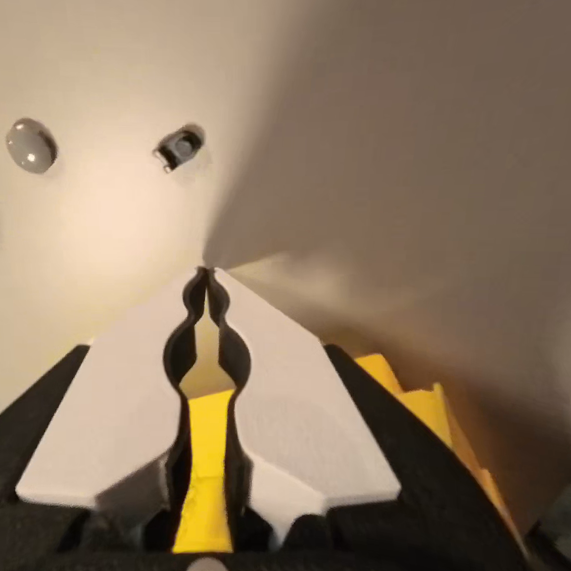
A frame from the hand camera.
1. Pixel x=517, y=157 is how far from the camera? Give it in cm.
13
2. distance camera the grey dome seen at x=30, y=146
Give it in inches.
5
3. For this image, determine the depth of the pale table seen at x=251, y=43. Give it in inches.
4
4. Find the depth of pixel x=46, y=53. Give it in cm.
11
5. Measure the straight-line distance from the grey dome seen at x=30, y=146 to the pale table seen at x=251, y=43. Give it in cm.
8
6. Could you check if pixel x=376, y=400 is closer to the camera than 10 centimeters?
yes
